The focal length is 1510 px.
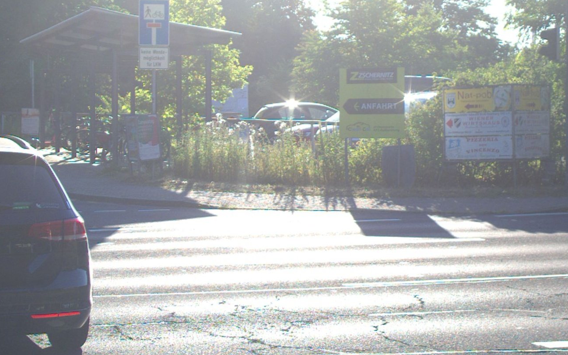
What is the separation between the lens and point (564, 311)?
12798mm

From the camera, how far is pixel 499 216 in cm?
2342

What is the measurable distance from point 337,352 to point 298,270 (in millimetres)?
5158

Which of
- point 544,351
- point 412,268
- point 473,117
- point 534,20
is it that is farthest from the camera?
point 534,20

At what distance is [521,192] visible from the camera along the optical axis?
2683 cm

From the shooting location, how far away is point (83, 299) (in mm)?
9017

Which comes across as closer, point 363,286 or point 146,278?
point 363,286

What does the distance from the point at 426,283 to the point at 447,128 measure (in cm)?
1263

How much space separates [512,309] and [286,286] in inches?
97.9

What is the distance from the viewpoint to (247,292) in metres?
14.1

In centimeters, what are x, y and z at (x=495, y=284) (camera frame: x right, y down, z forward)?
(207, 104, 1484)

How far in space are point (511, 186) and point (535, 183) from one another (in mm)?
470

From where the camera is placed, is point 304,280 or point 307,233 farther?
point 307,233

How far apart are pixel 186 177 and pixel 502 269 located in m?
15.7

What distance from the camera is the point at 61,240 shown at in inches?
353

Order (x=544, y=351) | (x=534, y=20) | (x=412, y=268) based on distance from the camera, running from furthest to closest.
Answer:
(x=534, y=20), (x=412, y=268), (x=544, y=351)

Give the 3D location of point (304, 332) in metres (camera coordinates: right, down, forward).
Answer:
(0.16, 1.18, 11.56)

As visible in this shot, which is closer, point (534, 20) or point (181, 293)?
point (181, 293)

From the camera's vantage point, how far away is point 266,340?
36.3 ft

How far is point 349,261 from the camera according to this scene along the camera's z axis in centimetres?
1695

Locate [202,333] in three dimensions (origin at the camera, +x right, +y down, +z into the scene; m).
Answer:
(-0.62, 1.18, 11.55)

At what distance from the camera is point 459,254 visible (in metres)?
17.7

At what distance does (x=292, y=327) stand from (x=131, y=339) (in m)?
1.34
